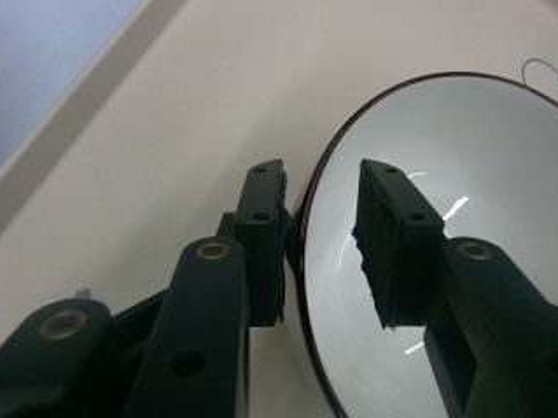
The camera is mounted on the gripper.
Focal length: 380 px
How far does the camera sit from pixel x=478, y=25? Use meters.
It's about 0.196 m away.
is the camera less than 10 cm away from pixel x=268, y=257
yes
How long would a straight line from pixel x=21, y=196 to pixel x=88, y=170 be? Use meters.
Approximately 0.022 m.
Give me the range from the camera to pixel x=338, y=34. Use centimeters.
The depth is 17.6 cm.
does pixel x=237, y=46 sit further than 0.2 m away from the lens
no
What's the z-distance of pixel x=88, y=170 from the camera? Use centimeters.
I'd say 14.2 cm.
